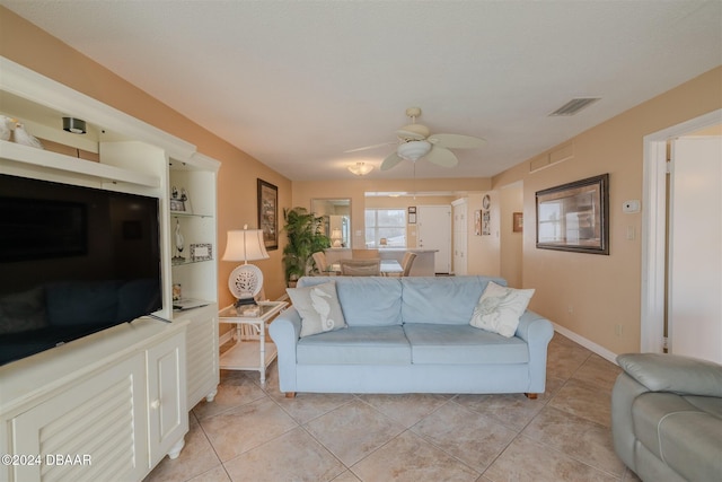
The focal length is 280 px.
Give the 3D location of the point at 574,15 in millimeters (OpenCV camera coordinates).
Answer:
(1072, -1131, 1398)

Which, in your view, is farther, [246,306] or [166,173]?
[246,306]

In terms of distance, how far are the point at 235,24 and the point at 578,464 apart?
2.96 metres

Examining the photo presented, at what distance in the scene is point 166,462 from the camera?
1539 millimetres

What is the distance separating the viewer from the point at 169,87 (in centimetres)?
208

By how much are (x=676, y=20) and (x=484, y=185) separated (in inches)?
168

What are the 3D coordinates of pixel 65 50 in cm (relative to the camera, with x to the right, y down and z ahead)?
(-171, -110, 161)

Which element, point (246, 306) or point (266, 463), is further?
point (246, 306)

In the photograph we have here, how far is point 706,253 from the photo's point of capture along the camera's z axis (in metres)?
2.32

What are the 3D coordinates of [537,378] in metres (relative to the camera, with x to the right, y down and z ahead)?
(1.31, 1.02, 2.07)

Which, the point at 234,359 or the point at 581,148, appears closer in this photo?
the point at 234,359

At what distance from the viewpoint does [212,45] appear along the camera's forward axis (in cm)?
160

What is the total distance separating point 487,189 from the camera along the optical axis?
5605 mm

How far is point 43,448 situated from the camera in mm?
934

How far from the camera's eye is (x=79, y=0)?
1.30 meters

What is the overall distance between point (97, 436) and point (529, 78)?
309cm

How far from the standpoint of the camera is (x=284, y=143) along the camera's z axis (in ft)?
11.2

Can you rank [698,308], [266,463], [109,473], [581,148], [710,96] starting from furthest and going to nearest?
[581,148] > [698,308] > [710,96] > [266,463] > [109,473]

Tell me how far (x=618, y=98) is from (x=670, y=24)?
1.00 metres

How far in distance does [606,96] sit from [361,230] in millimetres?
4171

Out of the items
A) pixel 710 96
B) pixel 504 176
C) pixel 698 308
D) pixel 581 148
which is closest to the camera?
pixel 710 96

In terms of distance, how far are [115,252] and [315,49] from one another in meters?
1.53

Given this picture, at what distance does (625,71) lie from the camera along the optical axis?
192 cm
